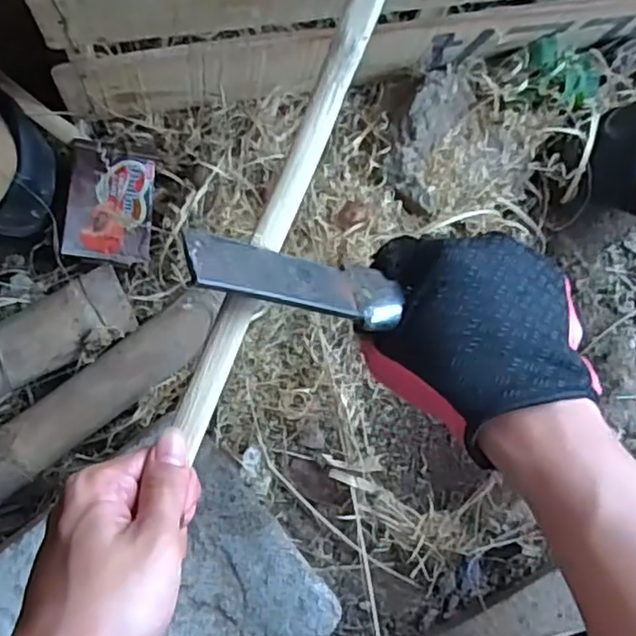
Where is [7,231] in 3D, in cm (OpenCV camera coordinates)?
(-25.0, -6.7, 50.3)

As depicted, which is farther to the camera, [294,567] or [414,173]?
[414,173]

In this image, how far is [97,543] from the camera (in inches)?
9.38

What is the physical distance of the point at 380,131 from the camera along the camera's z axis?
53.9 centimetres

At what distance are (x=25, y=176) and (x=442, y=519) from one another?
16.49 inches

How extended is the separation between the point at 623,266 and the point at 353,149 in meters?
0.276

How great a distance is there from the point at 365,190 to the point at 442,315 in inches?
9.35

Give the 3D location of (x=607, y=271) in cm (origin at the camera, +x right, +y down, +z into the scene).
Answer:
(25.4, -3.5, 62.7)

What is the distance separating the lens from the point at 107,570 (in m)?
0.231

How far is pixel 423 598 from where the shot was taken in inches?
21.83

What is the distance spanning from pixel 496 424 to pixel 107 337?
30.2 cm

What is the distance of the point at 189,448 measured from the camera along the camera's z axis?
0.295m

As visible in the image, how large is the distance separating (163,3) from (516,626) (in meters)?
0.530

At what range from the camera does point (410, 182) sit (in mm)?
548

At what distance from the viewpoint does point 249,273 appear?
298 mm

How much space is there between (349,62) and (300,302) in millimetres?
126

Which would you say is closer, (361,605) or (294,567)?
(294,567)

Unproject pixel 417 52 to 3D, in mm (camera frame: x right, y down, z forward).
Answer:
(69, -193, 529)

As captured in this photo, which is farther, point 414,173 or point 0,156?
point 414,173

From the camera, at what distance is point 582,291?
0.616 metres

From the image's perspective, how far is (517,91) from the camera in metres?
0.552
